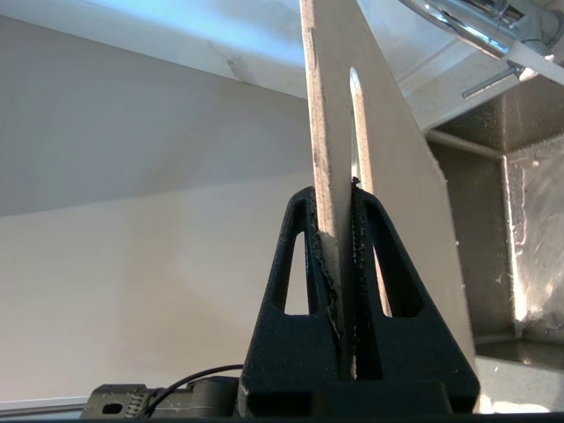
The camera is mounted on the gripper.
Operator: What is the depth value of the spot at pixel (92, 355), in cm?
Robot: about 58.6 cm
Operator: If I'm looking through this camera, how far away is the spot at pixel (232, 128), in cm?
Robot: about 74.1 cm
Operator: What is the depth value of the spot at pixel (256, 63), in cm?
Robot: about 69.5 cm
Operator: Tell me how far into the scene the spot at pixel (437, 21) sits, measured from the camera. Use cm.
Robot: about 30.7 cm
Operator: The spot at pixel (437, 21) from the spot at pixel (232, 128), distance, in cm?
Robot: about 48.7 cm
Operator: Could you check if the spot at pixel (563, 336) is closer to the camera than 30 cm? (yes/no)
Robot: no
